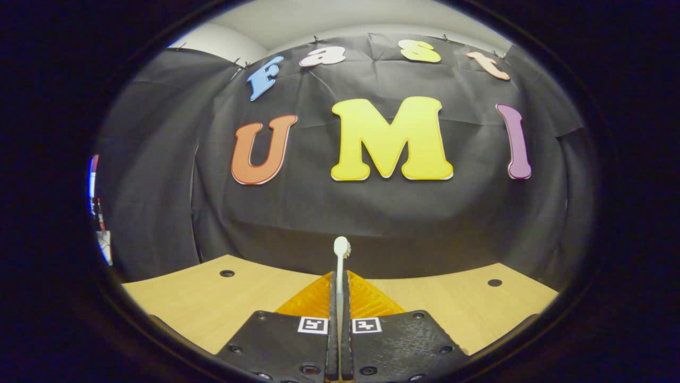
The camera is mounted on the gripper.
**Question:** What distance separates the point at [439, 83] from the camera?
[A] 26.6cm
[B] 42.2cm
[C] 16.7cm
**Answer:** B

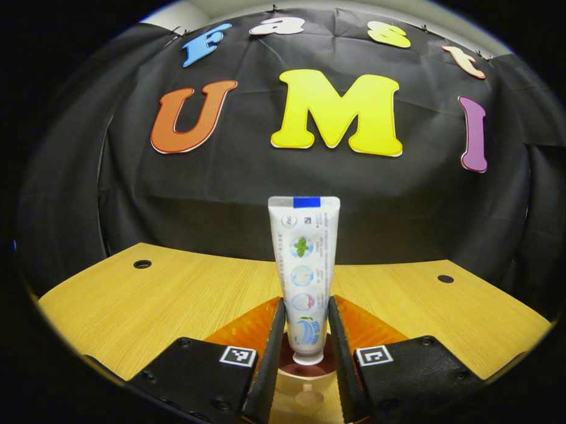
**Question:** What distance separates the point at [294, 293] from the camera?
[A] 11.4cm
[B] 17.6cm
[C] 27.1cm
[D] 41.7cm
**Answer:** A

